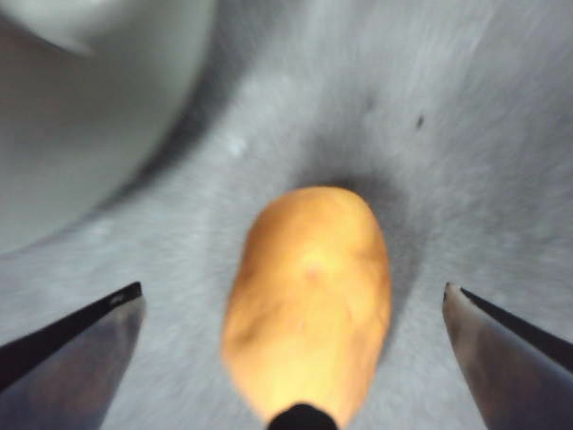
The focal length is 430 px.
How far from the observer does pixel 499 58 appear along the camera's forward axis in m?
0.196

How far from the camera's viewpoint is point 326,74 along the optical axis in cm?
21.0

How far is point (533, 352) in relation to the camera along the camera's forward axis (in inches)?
3.57

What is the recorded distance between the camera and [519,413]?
96 millimetres

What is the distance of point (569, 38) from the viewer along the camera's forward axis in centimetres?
19.2

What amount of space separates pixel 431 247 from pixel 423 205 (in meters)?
0.020

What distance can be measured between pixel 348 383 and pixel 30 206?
12.8cm

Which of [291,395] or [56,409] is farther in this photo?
[291,395]

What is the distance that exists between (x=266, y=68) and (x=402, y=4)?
72mm

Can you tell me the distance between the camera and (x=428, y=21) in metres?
0.204

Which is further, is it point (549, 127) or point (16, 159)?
point (549, 127)

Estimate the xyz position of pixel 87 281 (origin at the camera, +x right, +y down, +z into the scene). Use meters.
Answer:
(-0.101, 0.034, 0.222)

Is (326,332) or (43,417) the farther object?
(326,332)

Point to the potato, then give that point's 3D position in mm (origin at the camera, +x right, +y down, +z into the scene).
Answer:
[309,299], at (8, 29, 146)

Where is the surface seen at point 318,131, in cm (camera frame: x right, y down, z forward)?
(1.6, -4.1, 20.8)

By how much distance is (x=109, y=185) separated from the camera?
0.183 metres

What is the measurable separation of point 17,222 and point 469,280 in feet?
0.610

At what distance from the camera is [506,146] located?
0.193 metres
